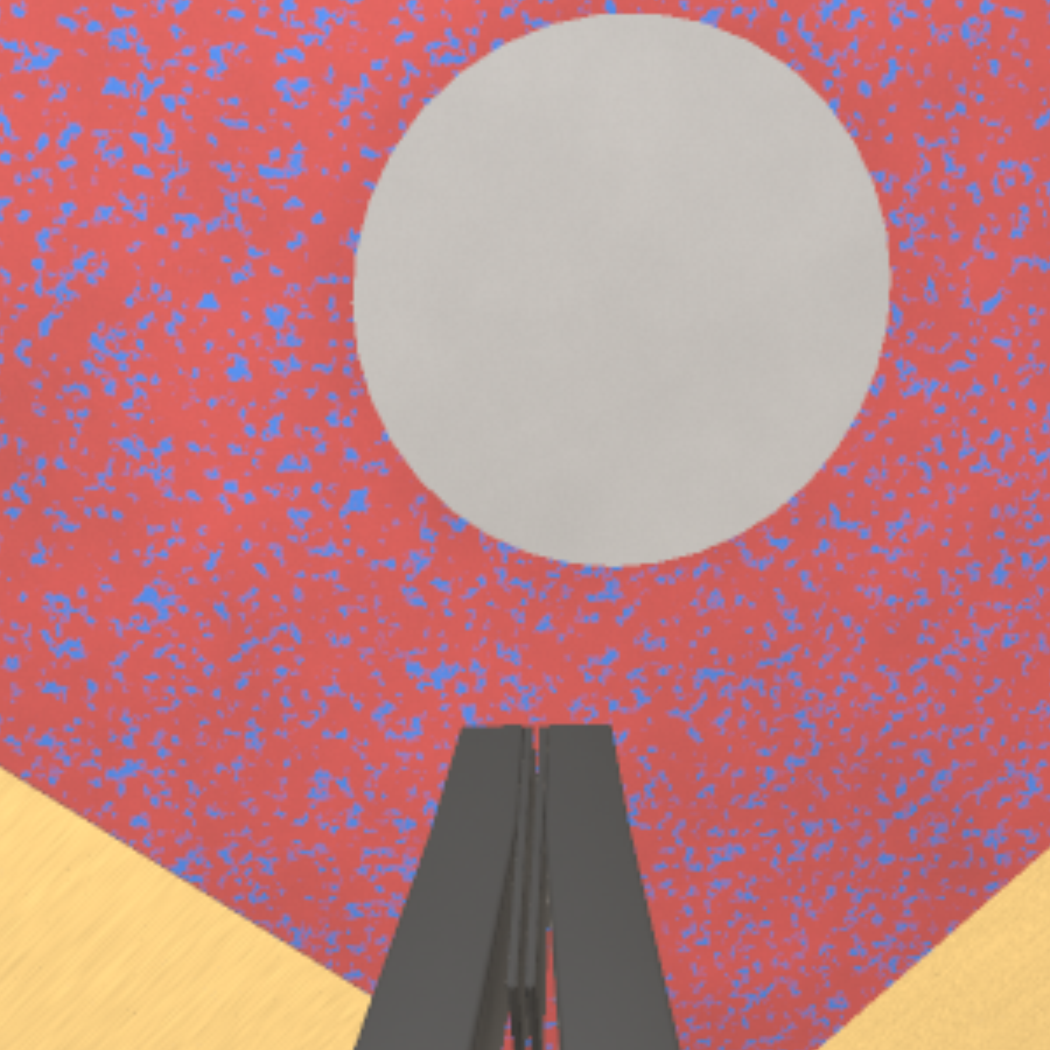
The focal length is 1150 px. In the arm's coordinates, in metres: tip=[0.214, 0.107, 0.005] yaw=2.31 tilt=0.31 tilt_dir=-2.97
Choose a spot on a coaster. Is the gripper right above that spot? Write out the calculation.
Coaster: at (621, 288)
Where the gripper would land: (493, 570)
Offset right in the picture ~ 0.025 m
Offset up in the picture ~ 0.054 m
Picture right, in the arm's axes = (cos(yaw), sin(yaw)) = (cos(2.31), sin(2.31)) = (-0.674, 0.739)
Picture up, in the arm's axes = (-sin(yaw), cos(yaw)) = (-0.739, -0.674)
Move = offset right * picture right + offset up * picture up = 0.025 * (-0.674, 0.739) + 0.054 * (-0.739, -0.674) = (-0.057, -0.018) m
New position = tip + move = (0.214, 0.107) + (-0.057, -0.018) = (0.157, 0.089) m
Distance to move = sqrt((-0.057)**2 + (-0.018)**2) = 0.060 m
Lined up (within 0.02 m)? 0.060 >= 0.02, so no
